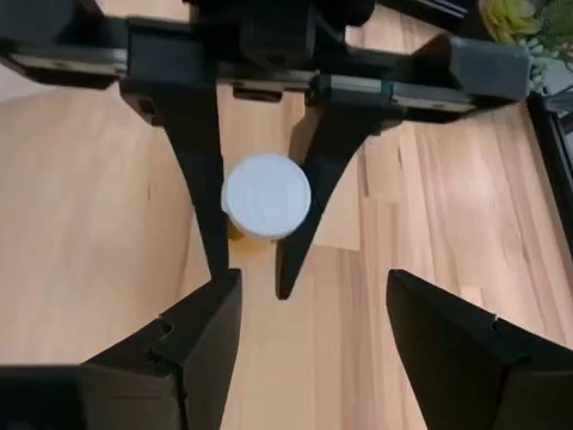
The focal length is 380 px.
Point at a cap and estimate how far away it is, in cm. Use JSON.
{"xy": [266, 196], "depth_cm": 11.4}
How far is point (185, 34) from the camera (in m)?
0.119
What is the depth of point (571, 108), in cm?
45.6
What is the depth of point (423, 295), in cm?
8.6
